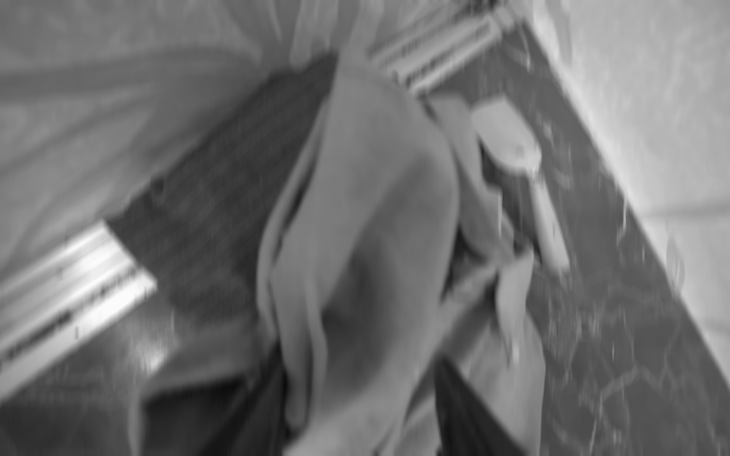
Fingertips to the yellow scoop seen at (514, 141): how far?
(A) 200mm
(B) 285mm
(B)
